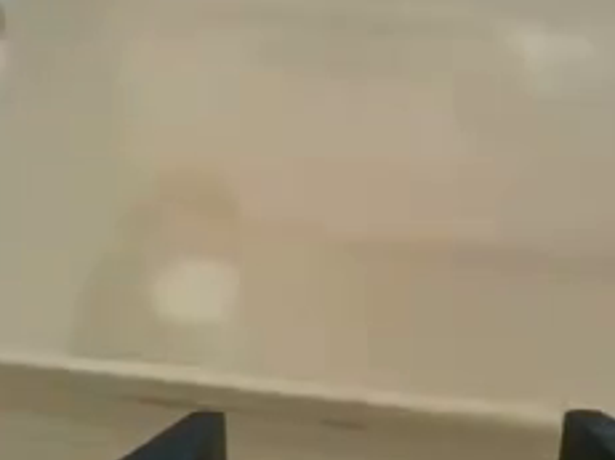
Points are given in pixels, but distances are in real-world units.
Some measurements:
Measure pixel (102, 110) to pixel (57, 346), straight line.
=> 118 mm.
From where this photo was taken, how far away is pixel (57, 346)?
=> 403 mm.
How far away from the viewer does pixel (491, 81) sit?
=> 426 mm.
Judging from the image, how far is pixel (147, 285) from pixel (142, 168)?
=> 65 mm.
